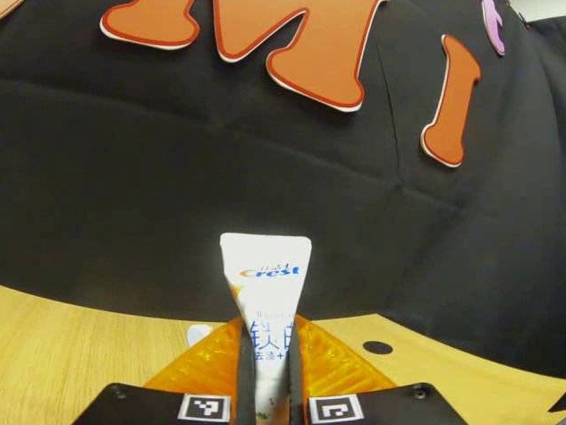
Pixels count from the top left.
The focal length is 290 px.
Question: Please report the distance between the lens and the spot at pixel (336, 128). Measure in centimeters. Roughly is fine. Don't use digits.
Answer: forty centimetres

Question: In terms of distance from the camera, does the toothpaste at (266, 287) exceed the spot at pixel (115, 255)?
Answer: no

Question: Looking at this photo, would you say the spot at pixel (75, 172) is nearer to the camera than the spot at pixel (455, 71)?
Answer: yes

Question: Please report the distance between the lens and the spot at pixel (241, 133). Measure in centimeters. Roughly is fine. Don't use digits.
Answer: thirty-four centimetres

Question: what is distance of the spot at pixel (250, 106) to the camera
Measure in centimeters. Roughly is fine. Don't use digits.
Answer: thirty-four centimetres

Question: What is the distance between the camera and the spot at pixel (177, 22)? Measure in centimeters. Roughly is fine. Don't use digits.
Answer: twenty-five centimetres

